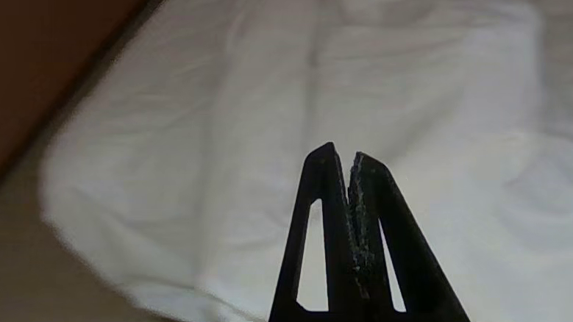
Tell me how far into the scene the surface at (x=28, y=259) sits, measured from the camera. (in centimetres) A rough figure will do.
It's 128 centimetres away.

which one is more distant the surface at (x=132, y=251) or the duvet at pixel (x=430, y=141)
The farther one is the surface at (x=132, y=251).

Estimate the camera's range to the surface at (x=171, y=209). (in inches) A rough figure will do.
Depth: 25 inches.

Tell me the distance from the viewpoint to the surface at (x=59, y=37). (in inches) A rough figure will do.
Maybe 71 inches.

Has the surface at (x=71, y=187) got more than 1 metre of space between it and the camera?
No

